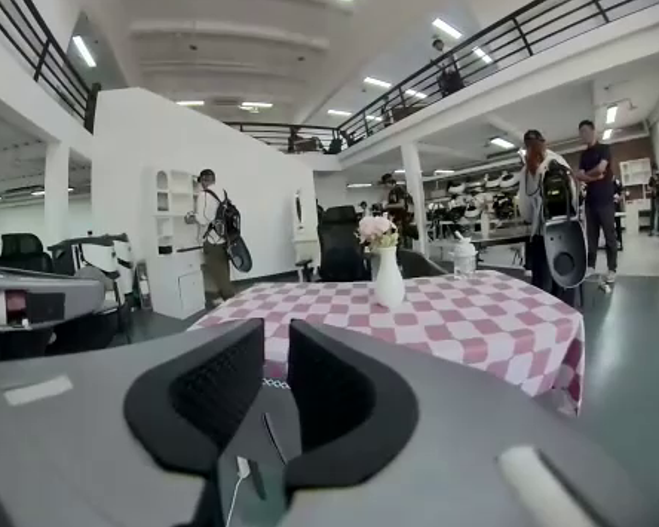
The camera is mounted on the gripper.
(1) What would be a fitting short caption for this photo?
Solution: People in a large indoor workspace
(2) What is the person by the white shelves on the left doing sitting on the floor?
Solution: They're standing, not sitting.
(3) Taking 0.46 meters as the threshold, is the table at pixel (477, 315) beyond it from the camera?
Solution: Yes.
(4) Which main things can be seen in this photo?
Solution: A table with a checkered cloth, a vase of flowers, black office chairs, a white shelf unit, several people, and dark gripper jaws in front.
